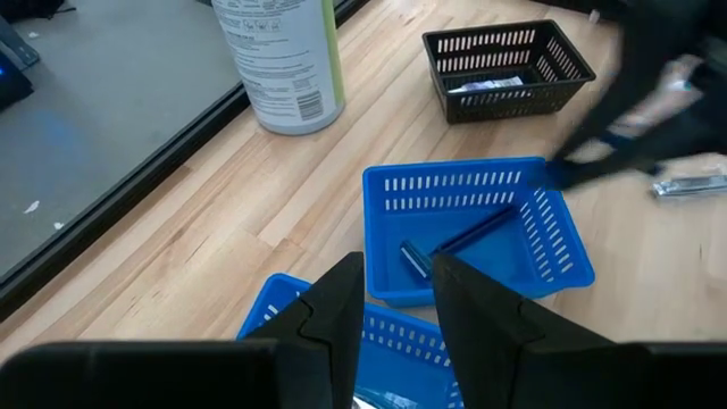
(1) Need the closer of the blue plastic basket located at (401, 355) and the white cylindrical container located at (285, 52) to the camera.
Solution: blue plastic basket
